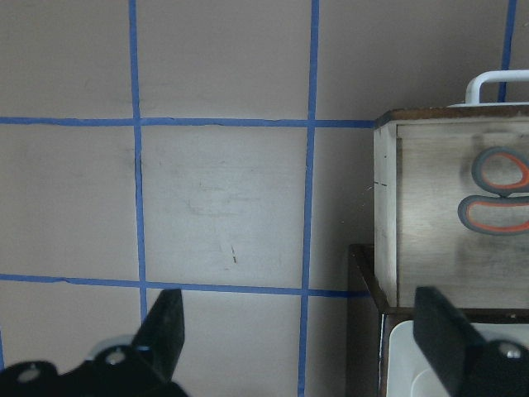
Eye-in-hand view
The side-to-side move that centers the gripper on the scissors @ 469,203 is 18.5 cm to the right.
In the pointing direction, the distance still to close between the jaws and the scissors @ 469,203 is 24.0 cm.
